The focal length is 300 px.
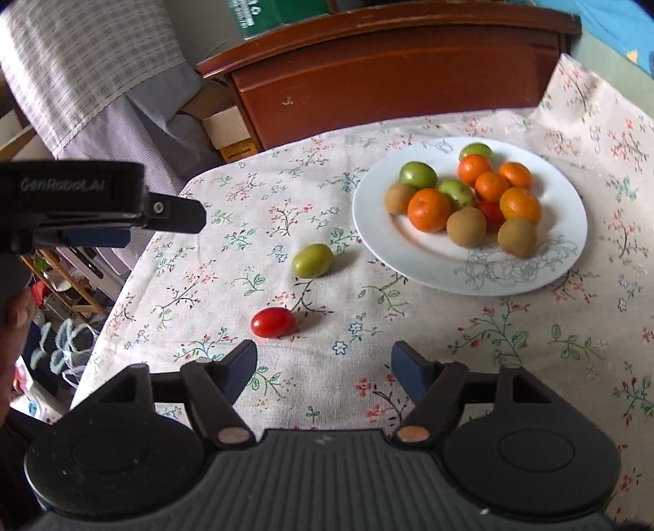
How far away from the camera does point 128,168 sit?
0.09 meters

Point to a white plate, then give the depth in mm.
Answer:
(531, 269), 167 mm

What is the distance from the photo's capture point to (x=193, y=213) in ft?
0.50

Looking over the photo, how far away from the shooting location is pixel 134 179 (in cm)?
8.9

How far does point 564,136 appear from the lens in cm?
25.5

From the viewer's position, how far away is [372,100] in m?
0.33

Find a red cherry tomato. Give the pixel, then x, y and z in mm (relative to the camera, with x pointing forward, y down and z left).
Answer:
(272, 322), at (199, 32, 33)

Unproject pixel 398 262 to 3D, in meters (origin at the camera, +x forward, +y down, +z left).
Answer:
(0.203, -0.008, -0.051)

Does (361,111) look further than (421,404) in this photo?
Yes

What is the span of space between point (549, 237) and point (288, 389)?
0.703ft

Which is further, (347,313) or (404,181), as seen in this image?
(404,181)

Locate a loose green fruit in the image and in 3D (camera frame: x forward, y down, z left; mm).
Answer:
(312, 260), at (224, -11, 7)

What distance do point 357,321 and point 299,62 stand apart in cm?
30.9

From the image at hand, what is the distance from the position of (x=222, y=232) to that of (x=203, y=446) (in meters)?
0.29

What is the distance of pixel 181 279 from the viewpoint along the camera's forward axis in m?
0.29

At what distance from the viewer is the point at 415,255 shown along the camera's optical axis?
0.20 m

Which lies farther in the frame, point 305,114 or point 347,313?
point 305,114

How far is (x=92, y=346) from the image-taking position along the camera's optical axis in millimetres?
513

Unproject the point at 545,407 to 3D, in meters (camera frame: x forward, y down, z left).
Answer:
(0.055, 0.033, -0.056)

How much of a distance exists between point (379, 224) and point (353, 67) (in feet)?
0.72
